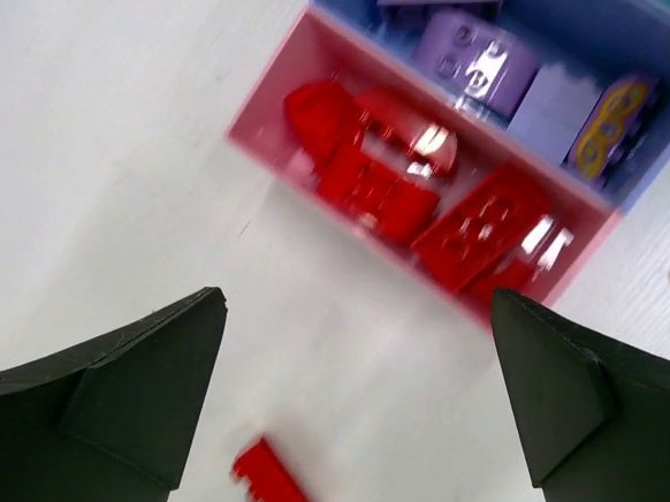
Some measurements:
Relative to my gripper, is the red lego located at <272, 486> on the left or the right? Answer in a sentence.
I'd say left.
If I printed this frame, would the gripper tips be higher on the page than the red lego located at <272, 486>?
Yes.
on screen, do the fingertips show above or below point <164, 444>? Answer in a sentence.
The fingertips appear above point <164, 444> in the picture.
